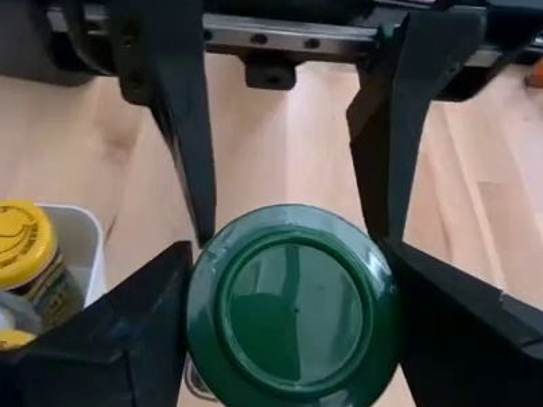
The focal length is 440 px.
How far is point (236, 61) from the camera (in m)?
0.482
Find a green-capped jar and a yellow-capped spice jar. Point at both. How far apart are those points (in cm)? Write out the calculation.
Green-capped jar: pixel (294, 306), depth ≈ 8.5 cm
Yellow-capped spice jar: pixel (6, 256), depth ≈ 21.5 cm
Offset in the image plane ≈ 12.5 cm
Depth offset = 21.5 - 8.5 = 13.0 cm
Total distance = sqrt(offset in the image plane^2 + depth offset^2) = sqrt(12.5^2 + 13.0^2) = 18.0 cm
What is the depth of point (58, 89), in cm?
43.0
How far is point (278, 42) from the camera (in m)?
0.163
